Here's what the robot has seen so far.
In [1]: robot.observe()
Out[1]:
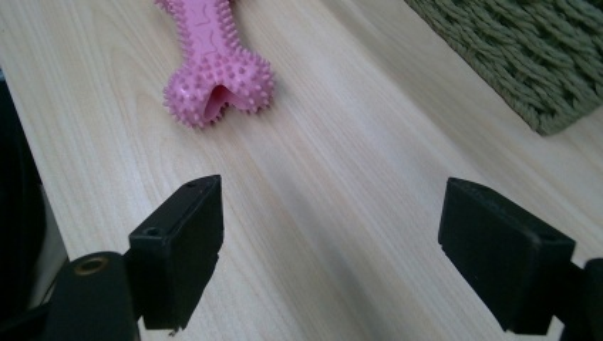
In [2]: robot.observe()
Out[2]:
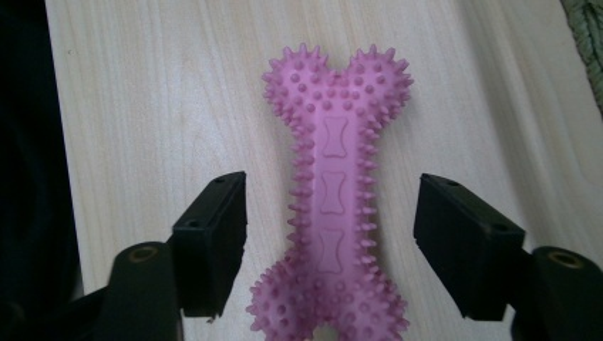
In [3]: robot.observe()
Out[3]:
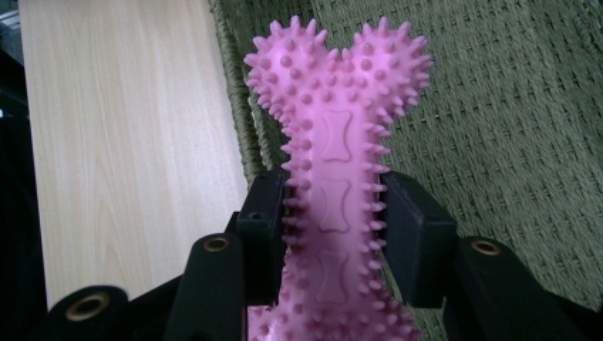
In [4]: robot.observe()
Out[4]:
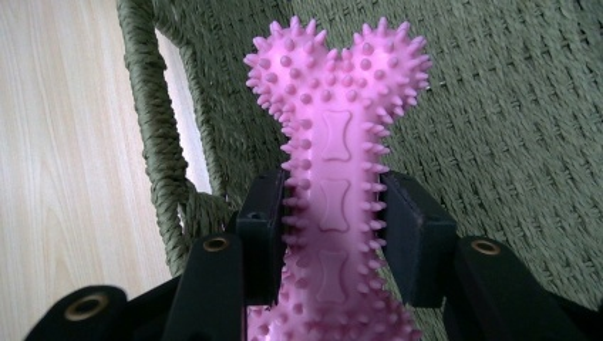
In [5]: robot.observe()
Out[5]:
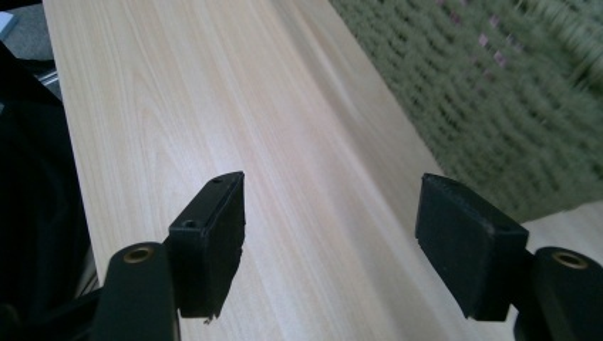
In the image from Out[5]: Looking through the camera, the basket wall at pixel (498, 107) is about 129 millimeters away.
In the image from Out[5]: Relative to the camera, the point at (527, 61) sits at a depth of 106 millimeters.
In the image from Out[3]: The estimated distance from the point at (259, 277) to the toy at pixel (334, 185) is 29 millimeters.
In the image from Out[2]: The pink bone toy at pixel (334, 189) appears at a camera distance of 113 millimeters.
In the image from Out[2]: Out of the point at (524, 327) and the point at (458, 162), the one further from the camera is the point at (458, 162).
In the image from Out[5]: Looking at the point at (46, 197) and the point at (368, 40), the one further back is the point at (46, 197).
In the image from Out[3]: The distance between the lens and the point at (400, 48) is 80 millimeters.
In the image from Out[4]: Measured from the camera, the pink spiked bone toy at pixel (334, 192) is 78 millimeters away.
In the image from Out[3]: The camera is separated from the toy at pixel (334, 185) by 79 millimeters.
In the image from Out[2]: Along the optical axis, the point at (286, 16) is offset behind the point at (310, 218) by 37 millimeters.
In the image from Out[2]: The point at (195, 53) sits 152 millimeters from the camera.
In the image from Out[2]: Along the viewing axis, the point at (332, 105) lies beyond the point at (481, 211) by 44 millimeters.
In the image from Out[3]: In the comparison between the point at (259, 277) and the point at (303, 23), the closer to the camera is the point at (259, 277).
